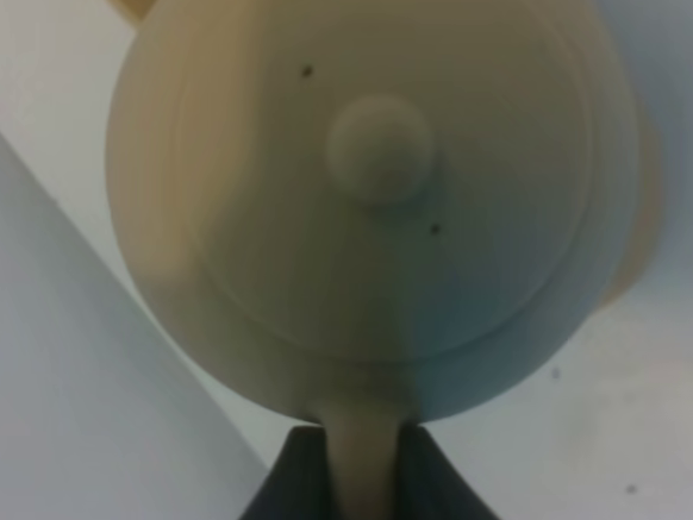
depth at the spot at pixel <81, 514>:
0.44 m.
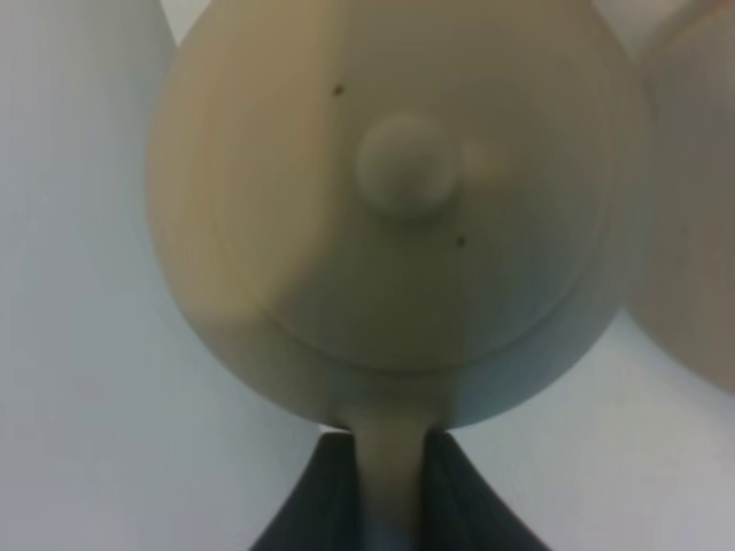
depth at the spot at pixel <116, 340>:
0.34 m.
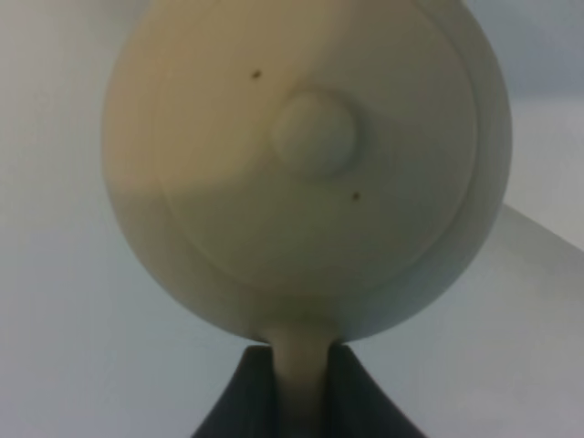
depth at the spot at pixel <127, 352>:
0.27 m.
